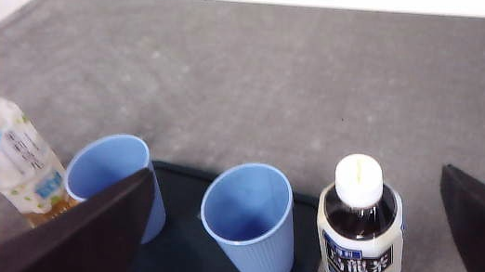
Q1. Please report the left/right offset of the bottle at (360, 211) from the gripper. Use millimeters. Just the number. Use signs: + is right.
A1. 41

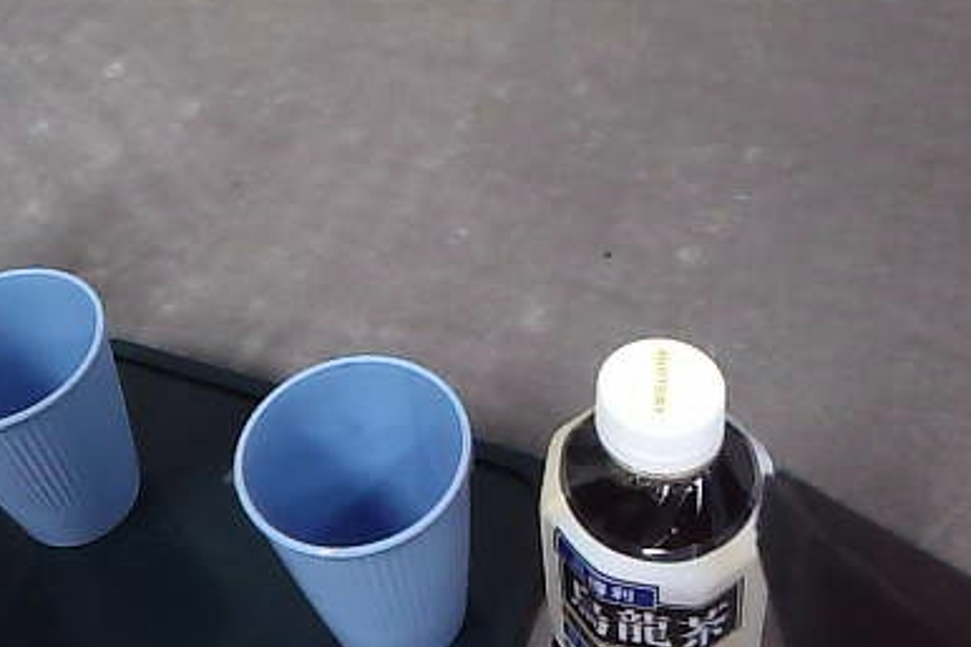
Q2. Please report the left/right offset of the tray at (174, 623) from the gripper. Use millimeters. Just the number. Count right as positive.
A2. -81

